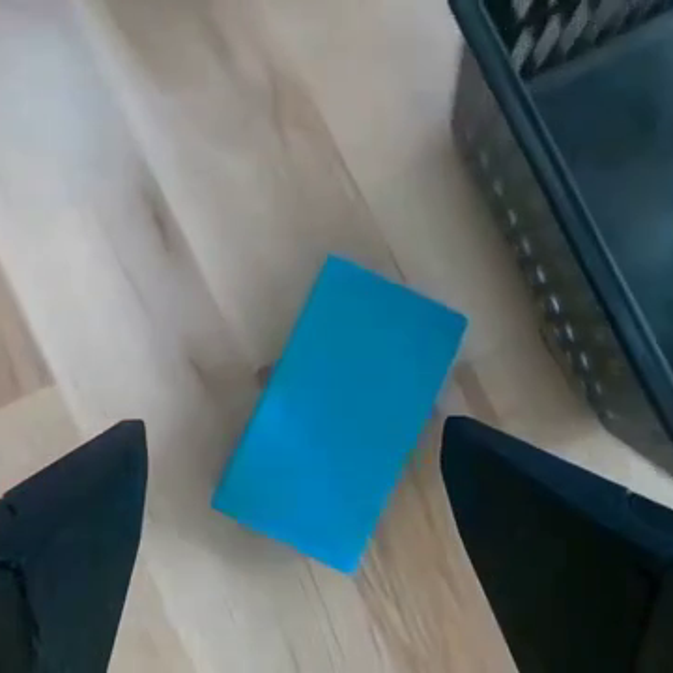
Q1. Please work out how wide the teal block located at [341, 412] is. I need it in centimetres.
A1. 3.5 cm

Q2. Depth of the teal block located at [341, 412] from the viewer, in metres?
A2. 0.133 m

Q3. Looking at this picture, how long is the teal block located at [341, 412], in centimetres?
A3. 6.2 cm

